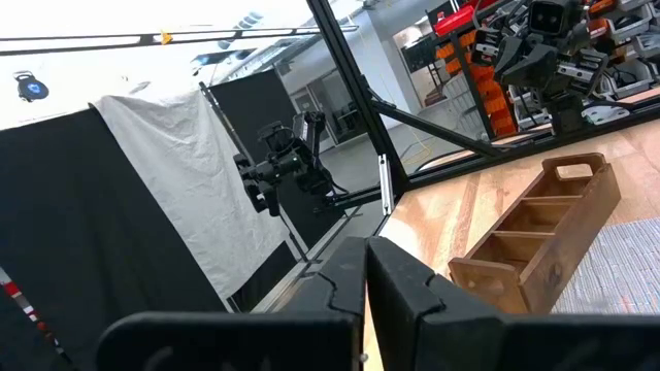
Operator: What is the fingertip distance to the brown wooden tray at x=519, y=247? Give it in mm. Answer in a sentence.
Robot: The distance from the fingertips to the brown wooden tray at x=519, y=247 is 320 mm.
